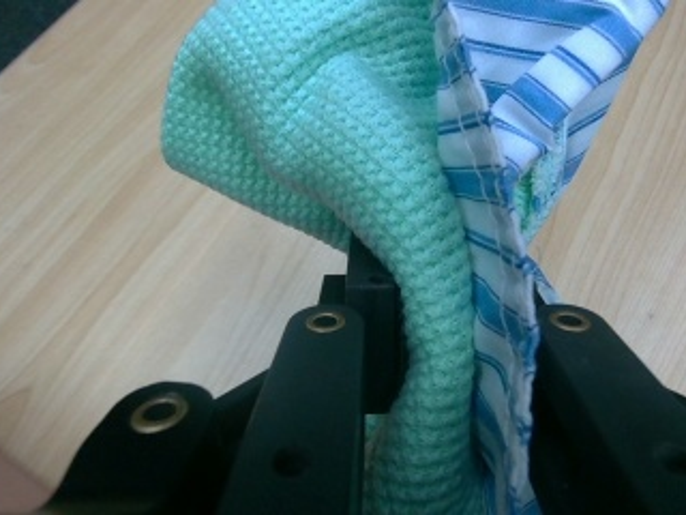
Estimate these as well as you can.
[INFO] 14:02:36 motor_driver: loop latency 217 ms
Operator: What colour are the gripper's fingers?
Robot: Black
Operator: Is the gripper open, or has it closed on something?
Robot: The gripper is closed on the fabric bunched between its fingers.
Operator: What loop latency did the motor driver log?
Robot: 217 ms
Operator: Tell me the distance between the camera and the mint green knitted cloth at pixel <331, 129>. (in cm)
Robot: Depth: 8.7 cm.
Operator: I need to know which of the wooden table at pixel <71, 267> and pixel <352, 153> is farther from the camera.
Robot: The farther one is the wooden table at pixel <71, 267>.
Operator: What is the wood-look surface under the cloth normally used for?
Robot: It is normally used for setting things down or working on.
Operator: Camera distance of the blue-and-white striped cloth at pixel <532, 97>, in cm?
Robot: Its depth is about 8.0 cm.
